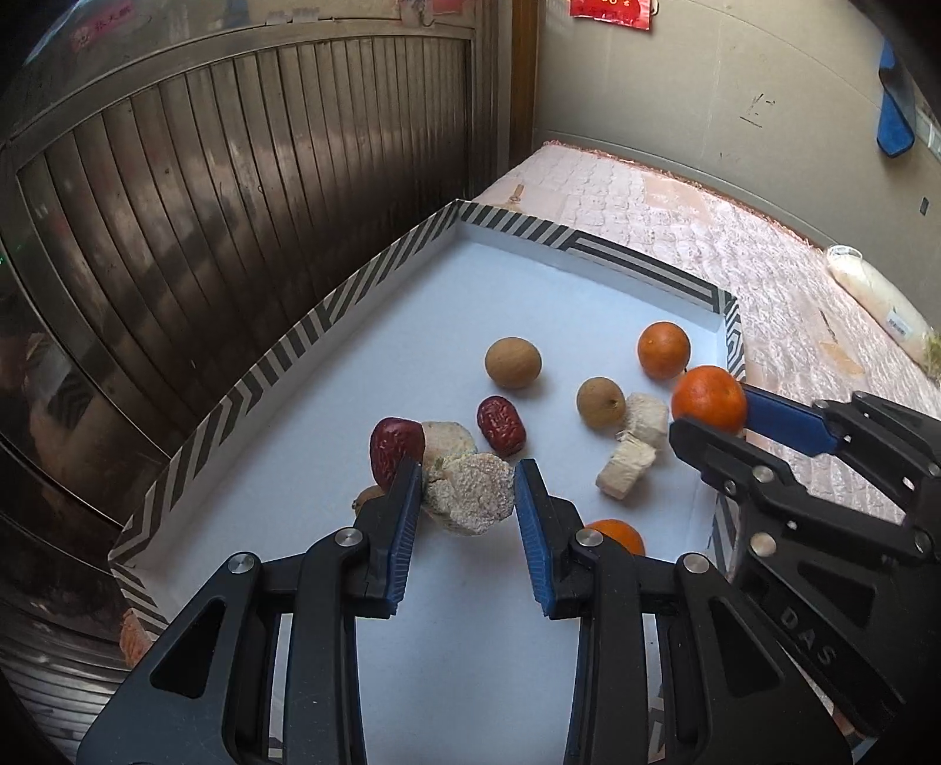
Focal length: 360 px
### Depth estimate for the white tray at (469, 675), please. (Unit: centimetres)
10.6 cm

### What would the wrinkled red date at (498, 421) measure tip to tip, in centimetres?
2.8 cm

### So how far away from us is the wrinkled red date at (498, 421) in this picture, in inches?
6.3 in

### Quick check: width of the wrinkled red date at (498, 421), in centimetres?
1.8 cm

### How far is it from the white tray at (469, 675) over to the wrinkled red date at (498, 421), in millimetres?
111 mm

